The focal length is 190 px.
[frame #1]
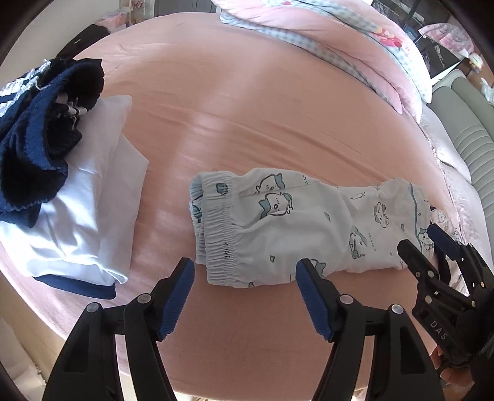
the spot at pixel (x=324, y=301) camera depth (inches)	3
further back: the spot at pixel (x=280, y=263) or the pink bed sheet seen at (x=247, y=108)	pink bed sheet seen at (x=247, y=108)
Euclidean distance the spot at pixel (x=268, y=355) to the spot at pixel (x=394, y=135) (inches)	21
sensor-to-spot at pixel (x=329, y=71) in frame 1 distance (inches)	17
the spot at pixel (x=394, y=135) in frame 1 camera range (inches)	14
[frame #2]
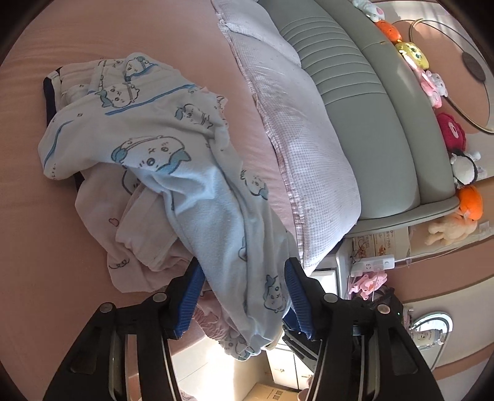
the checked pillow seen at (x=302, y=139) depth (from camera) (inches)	14
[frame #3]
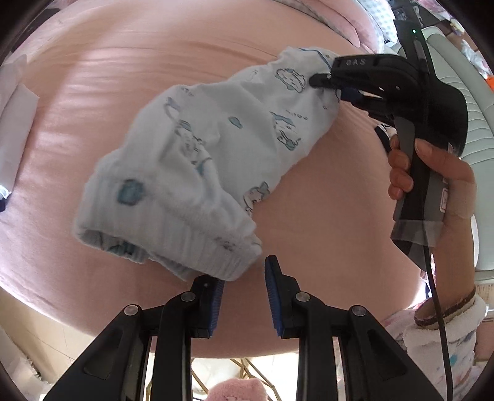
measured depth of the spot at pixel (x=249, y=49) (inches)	7
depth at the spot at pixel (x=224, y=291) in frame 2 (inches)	4
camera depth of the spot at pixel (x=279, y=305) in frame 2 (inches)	6
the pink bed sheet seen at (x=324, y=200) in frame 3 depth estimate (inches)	6
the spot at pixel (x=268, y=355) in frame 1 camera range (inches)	5
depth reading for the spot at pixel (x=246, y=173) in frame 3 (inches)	5
